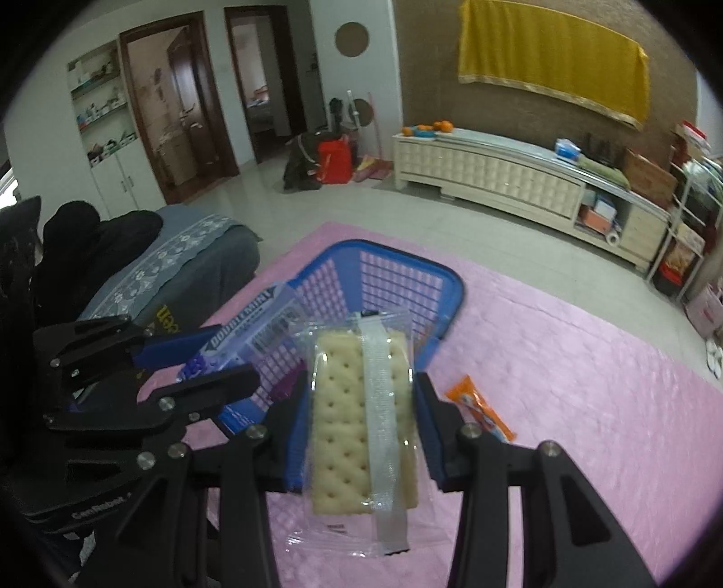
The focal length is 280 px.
In three-dimensional space, how far apart are the cracker packet located at 361,420 and the spot at pixel 342,108 in centimetres? -> 206.8 centimetres
What's the range from the camera to the spot at pixel 342,108 in centimetres? -> 158.6 centimetres
Is it the case that the spot at pixel 284,521 lies farther from the camera than the cracker packet located at 361,420? -> yes
